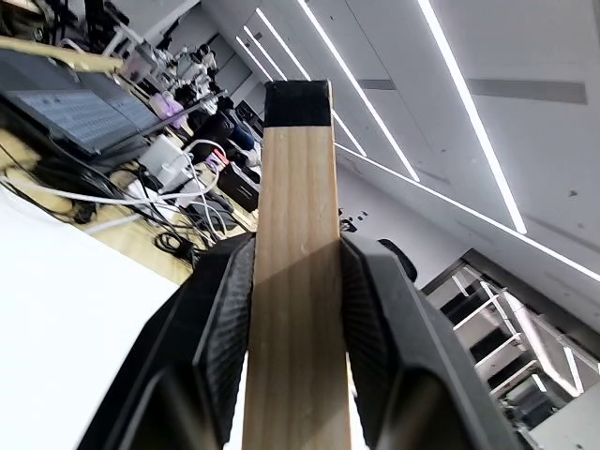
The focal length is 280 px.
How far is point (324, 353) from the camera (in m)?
0.080
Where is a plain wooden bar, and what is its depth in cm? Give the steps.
Pixel: (296, 386)
Endpoints: (254, 287), (340, 287)
Size in the image = 340 - 254 = 86 px
Real size ≈ 2.6 cm
Depth = focal length · real size / size in the image = 280 · 2.6 / 86 = 8.5 cm
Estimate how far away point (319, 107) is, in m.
0.112
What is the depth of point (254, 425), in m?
0.074
